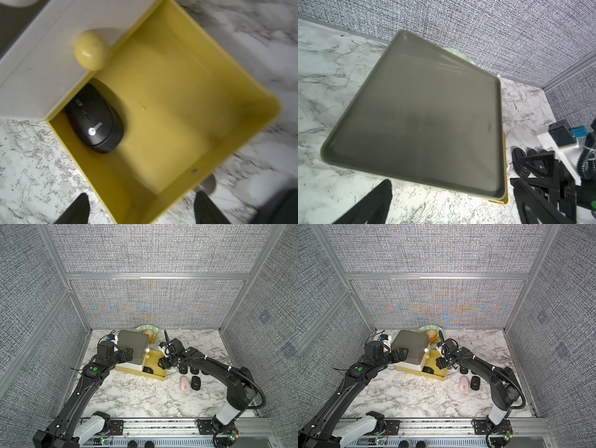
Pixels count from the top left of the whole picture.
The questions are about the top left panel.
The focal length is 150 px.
end effector move to the yellow drawer at (186, 103) (L/R, U/D, F/B): Right by 3 inches / up by 0 inches / forward by 5 inches
the white drawer at (21, 75) lateral position vs fingertips: Left by 3 inches
measured depth of the white drawer at (21, 75): 4 inches
